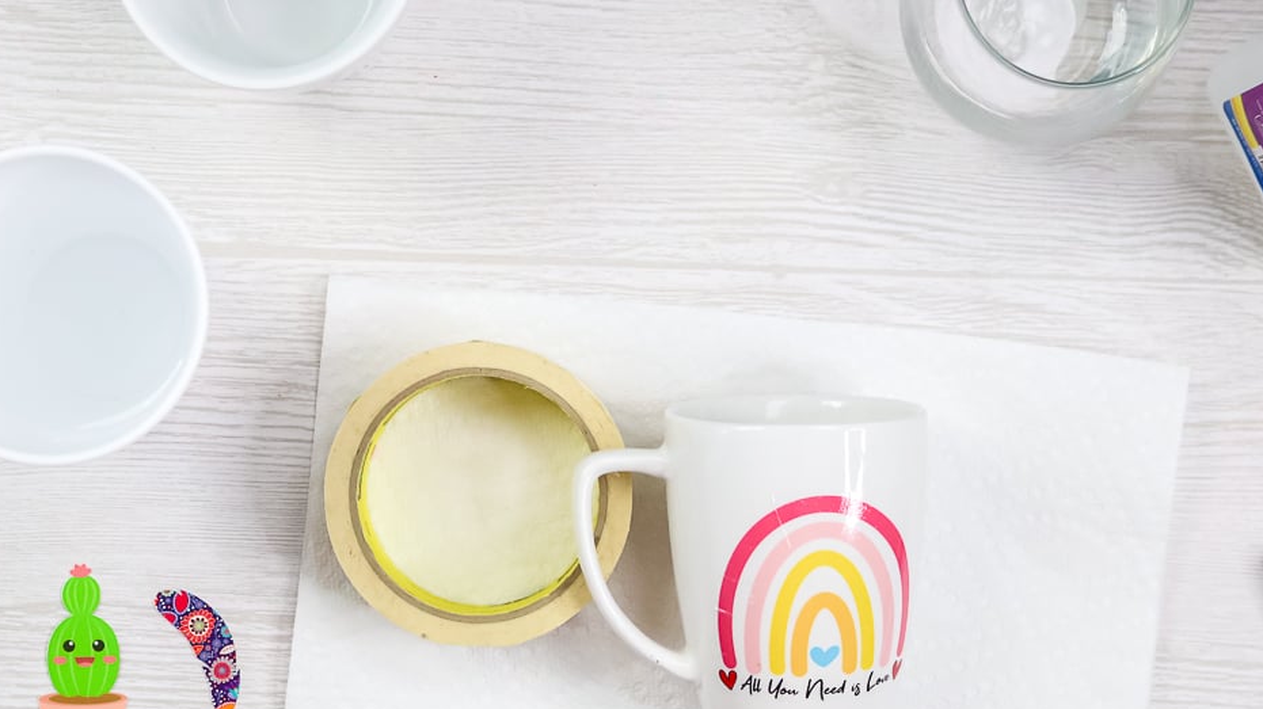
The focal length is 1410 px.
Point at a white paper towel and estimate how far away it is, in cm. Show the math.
Location: (976, 605)
Edges: (311, 526), (1157, 565)
Size in pixels = sqrt((1157 - 311)^2 + (565 - 526)^2) = 847 px
True size ≈ 29.4 cm
Depth = focal length * true size / size in pixels = 1410 * 29.4 / 847 = 48.9 cm
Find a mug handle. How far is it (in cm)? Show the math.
Location: (592, 556)
Edges: (600, 452), (651, 663)
Size in pixels = sqrt((651 - 600)^2 + (663 - 452)^2) = 217 px
True size ≈ 6.6 cm
Depth = focal length * true size / size in pixels = 1410 * 6.6 / 217 = 42.9 cm
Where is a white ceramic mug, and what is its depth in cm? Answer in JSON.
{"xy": [783, 563], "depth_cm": 40.9}
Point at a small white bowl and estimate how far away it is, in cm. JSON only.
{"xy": [48, 305], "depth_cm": 43.7}
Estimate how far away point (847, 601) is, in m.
0.412
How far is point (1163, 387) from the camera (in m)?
0.490
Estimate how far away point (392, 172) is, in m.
0.488
